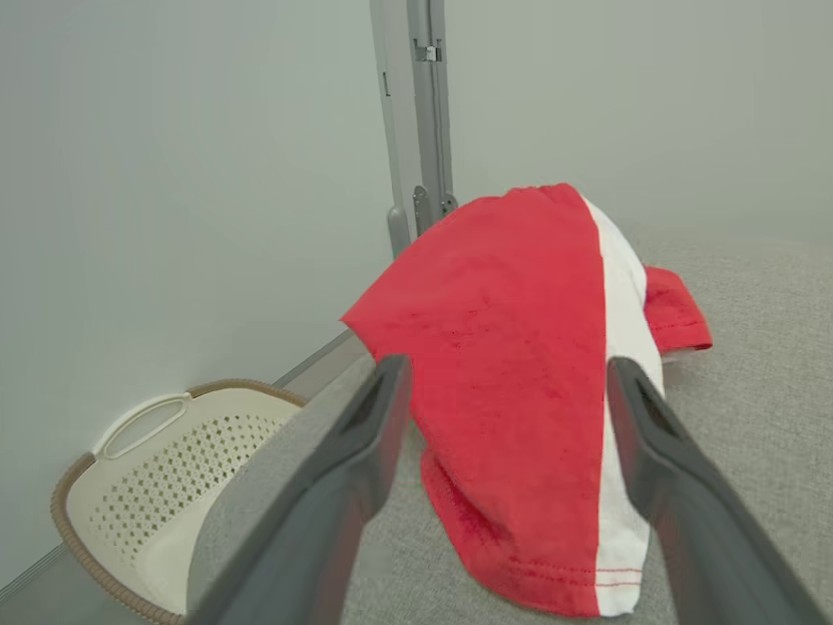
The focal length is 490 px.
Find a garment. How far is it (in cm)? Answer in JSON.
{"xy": [517, 381], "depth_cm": 22.7}
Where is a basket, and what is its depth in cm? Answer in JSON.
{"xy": [166, 473], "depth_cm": 60.0}
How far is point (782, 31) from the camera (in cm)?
60.5
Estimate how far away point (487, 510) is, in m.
0.201
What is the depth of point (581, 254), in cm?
26.5
